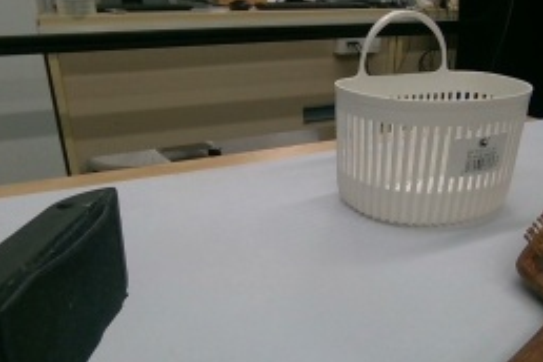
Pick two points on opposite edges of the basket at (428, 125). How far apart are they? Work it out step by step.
True size ~ 14.2 cm
Edges: (337, 101), (517, 144)
Apparent size = sqrt((517 - 337)**2 + (144 - 101)**2) = 185 px
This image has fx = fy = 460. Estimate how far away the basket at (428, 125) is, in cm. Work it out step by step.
Depth = focal length * true size / apparent size = 460 * 14.2 / 185 = 35.3 cm
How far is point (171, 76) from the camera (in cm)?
144.0
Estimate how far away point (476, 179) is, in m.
0.344
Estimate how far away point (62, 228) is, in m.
0.073
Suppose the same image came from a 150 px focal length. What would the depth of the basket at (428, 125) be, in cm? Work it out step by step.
Depth = focal length * true size / apparent size = 150 * 14.2 / 185 = 11.5 cm
